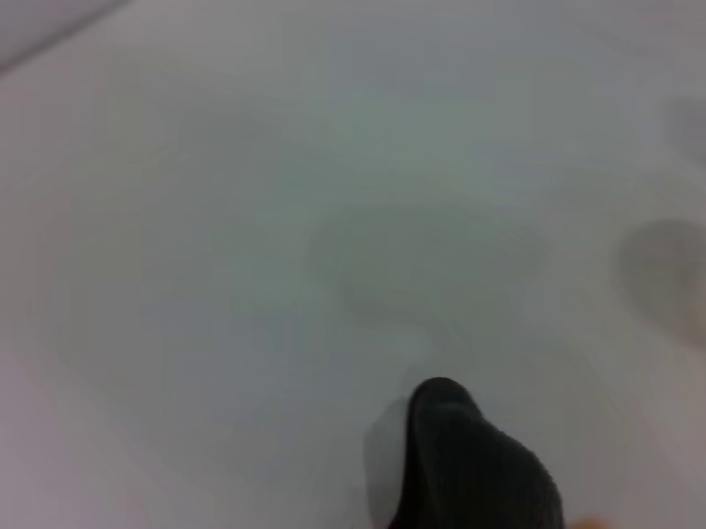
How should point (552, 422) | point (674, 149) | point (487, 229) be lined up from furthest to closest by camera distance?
point (674, 149)
point (487, 229)
point (552, 422)

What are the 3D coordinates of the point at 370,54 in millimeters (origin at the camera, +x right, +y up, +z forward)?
(13, 117, 369)

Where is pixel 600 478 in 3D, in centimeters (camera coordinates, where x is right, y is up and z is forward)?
(9.0, -7.5, 24.0)

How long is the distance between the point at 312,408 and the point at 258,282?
59 millimetres

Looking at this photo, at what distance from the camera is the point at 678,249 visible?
1.019 ft

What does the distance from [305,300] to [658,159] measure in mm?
203

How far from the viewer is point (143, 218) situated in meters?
0.284

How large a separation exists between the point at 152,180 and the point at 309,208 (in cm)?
7.0

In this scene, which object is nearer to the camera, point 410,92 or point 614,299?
point 614,299

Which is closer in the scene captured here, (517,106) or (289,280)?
(289,280)

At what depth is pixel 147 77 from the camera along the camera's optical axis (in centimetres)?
33.6

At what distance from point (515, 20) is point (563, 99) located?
0.071 meters

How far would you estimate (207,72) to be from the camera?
0.345 meters

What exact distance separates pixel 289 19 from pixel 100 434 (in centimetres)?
25.3

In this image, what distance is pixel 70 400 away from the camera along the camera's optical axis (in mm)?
233

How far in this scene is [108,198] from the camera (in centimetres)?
28.8

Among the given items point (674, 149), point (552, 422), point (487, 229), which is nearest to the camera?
point (552, 422)

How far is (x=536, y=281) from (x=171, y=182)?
16.5cm

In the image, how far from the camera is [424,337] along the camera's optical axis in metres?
0.266

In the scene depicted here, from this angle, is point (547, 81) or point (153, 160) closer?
point (153, 160)

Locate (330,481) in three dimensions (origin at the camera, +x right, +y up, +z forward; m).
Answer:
(-0.005, -0.072, 0.227)

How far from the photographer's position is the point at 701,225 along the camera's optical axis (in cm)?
32.2

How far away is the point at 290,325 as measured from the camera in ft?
0.858
